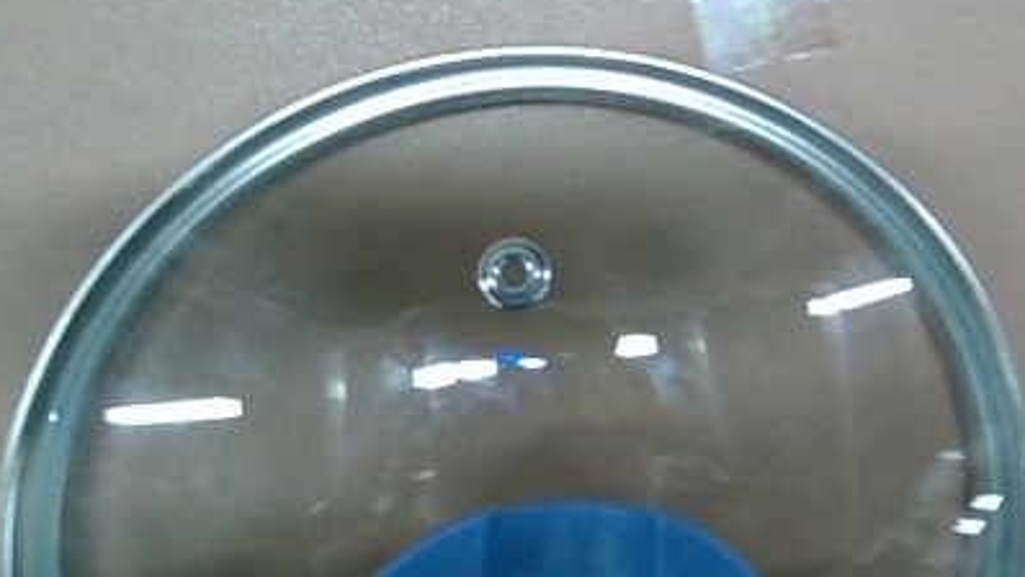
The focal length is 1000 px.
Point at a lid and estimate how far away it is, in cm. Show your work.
Pixel: (506, 276)
Endpoints: (16, 418), (1017, 374)
Size in the image = sqrt((1017 - 16)^2 + (418 - 374)^2) = 1002 px
Real size ≈ 16.7 cm
Distance = focal length * real size / size in the image = 1000 * 16.7 / 1002 = 16.7 cm
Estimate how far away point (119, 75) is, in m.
0.16
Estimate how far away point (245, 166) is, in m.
0.16
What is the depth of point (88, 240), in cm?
16.0
